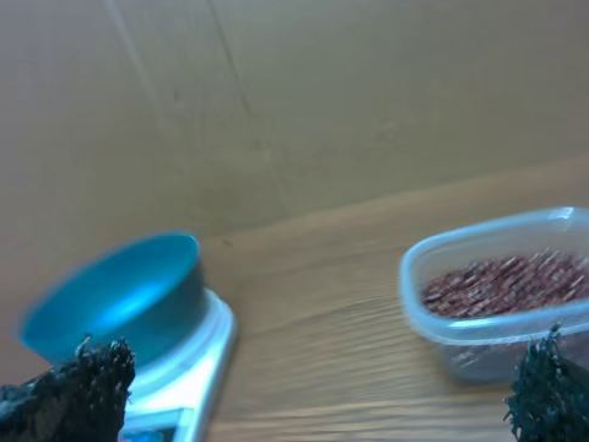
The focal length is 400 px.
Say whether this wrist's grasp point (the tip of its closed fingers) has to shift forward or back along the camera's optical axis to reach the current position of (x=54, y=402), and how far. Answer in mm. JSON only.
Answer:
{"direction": "back", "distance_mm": 21}

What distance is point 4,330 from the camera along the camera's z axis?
2.066 feet

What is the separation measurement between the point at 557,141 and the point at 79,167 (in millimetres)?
741

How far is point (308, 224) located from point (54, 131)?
42.5 centimetres

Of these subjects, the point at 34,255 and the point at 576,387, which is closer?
the point at 576,387

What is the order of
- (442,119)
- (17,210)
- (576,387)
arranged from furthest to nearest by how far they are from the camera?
(17,210), (442,119), (576,387)

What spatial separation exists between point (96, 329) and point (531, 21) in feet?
2.057

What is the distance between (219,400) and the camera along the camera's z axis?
1.157 feet

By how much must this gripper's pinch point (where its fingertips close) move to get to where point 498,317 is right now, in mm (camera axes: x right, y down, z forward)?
(115, 24, 135)

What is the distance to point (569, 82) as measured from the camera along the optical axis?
501 millimetres

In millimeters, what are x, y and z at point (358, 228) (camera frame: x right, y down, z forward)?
(90, 11, 547)

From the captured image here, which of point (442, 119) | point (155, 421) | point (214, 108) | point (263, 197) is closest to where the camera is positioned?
point (155, 421)

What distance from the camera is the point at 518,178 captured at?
0.522 m

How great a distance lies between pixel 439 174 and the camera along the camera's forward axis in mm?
586

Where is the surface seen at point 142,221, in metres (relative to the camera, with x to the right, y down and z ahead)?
(-0.257, 0.001, 0.706)

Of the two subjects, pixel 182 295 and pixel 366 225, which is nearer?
pixel 182 295

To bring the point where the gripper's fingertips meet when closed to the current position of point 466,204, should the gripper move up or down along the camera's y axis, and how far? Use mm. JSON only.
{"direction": "up", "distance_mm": 56}

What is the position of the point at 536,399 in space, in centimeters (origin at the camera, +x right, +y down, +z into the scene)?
(5.6, 4.1, 8.7)

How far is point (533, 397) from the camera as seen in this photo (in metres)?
0.089

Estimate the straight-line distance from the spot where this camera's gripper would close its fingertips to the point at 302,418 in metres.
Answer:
0.242

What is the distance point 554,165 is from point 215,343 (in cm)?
49.6

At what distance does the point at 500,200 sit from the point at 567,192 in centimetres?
7.7

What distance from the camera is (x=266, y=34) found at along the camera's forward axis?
0.537 meters

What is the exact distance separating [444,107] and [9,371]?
2.168 feet

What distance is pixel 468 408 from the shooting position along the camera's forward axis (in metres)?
0.264

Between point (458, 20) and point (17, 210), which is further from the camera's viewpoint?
point (17, 210)

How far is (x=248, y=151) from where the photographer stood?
0.617 meters
